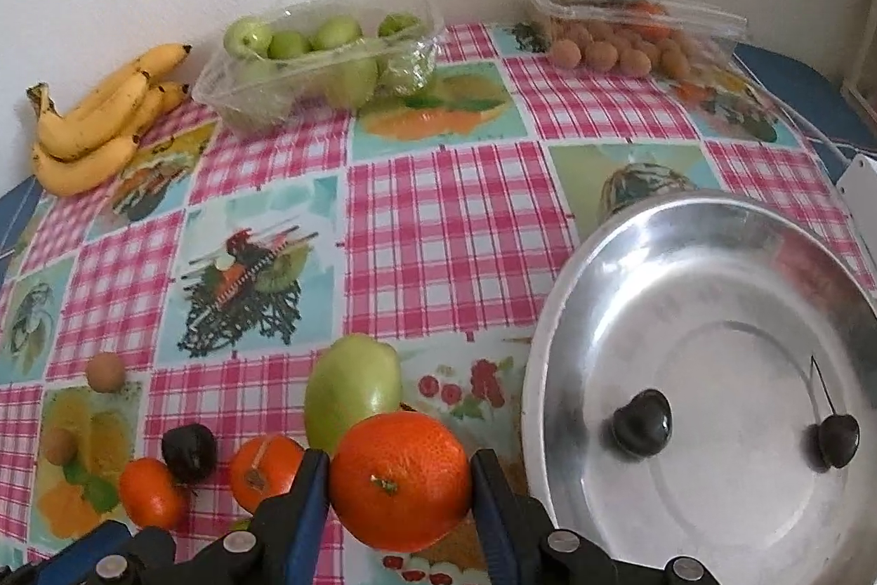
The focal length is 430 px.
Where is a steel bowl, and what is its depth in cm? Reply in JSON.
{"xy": [703, 297], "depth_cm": 17.9}
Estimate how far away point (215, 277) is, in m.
0.247
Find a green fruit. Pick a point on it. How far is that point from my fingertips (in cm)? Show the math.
Where the fingertips would meet: pixel (398, 468), depth ≈ 12.9 cm
Green fruit: pixel (356, 376), depth ≈ 16.4 cm
Ahead = object depth - fingertip depth = 16.4 - 12.9 = 3.5 cm
Right of the fingertips ≈ -1.6 cm
Down from the fingertips ≈ -2.6 cm
Total distance = √(ahead² + right² + down²) = √(3.5² + (-1.6)² + (-2.6)²) = 4.6 cm
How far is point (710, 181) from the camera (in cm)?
20.3
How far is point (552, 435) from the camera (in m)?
0.152
